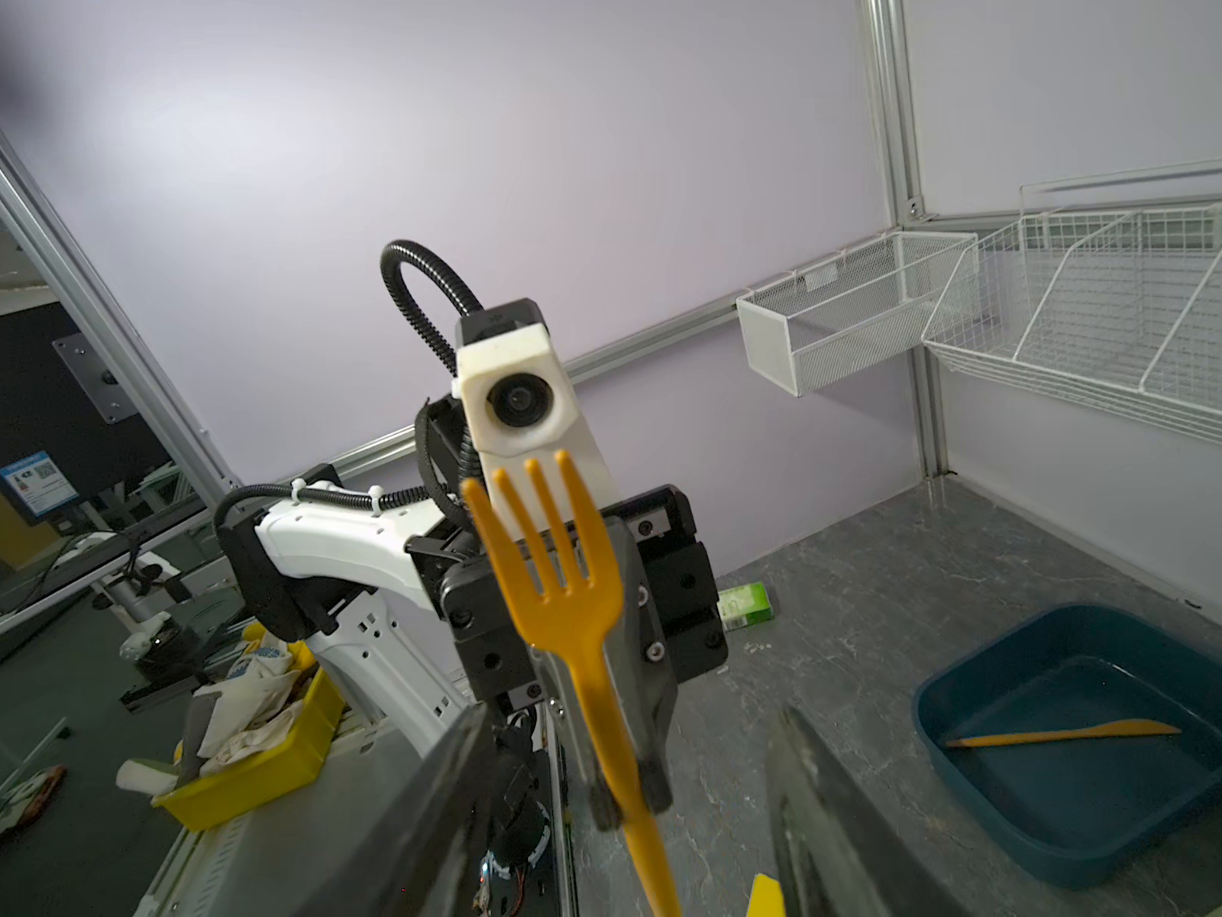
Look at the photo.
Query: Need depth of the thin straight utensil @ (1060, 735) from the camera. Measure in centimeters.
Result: ~48.3 cm
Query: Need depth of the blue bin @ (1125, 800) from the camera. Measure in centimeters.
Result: ~42.9 cm
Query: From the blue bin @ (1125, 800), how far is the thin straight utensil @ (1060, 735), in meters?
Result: ~0.059 m
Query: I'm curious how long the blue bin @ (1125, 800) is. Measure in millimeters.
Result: ~253 mm
